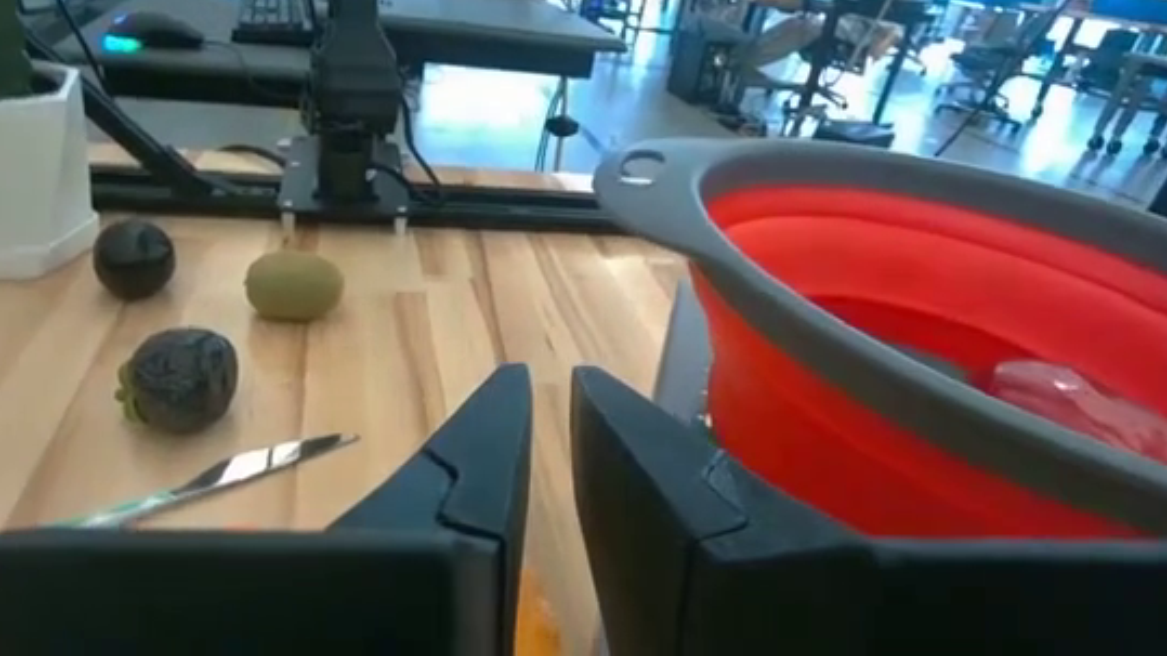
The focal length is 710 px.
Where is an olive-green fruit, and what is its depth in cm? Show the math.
Pixel: (295, 284)
Opposite edges: (245, 286), (343, 286)
Span in pixels = 343 - 245 = 98 px
True span: about 7.1 cm
Distance from the camera = focal length * true span / span in pixels = 710 * 7.1 / 98 = 51.4 cm
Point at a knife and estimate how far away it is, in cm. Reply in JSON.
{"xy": [219, 475], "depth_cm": 39.1}
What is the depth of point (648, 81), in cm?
555.0
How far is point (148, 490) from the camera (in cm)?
37.4
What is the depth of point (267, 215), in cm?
68.3
